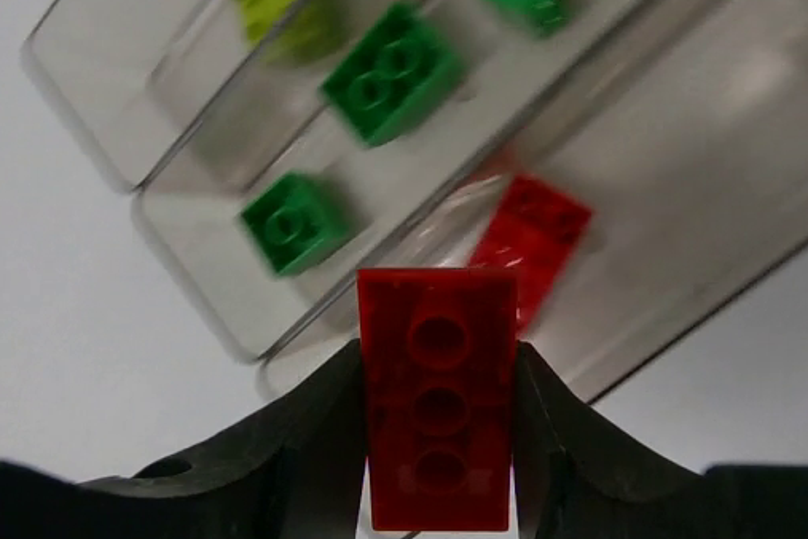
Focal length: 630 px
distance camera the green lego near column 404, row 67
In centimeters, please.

23.6 centimeters

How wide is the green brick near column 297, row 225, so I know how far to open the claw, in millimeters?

36 millimeters

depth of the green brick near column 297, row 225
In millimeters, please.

252 millimeters

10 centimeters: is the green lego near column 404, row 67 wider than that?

No

